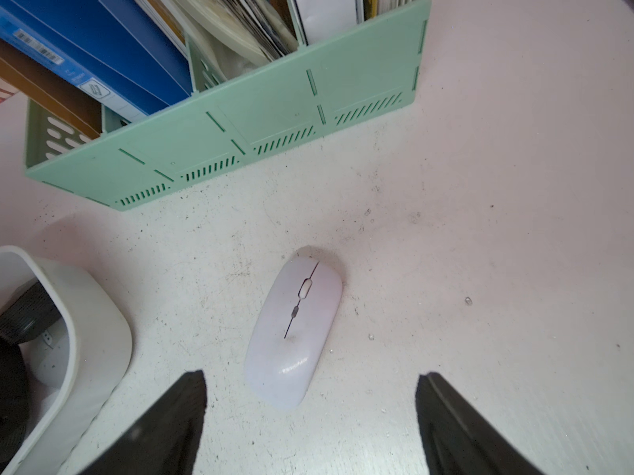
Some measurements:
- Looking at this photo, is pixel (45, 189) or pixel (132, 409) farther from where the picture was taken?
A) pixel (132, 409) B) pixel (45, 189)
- B
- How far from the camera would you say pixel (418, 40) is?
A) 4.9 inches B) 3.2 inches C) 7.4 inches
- C
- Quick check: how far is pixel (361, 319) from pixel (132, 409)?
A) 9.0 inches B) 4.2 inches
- A
